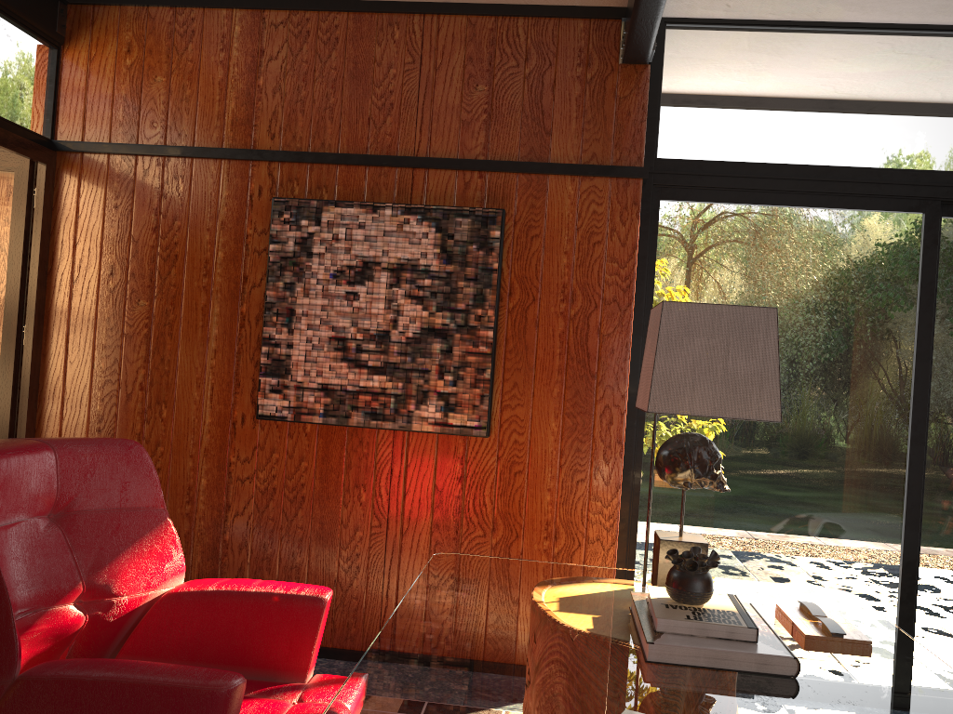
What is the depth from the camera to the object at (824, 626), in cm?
181.8
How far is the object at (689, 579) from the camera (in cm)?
175.5
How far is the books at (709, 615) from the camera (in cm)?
174.2
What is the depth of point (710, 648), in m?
1.717
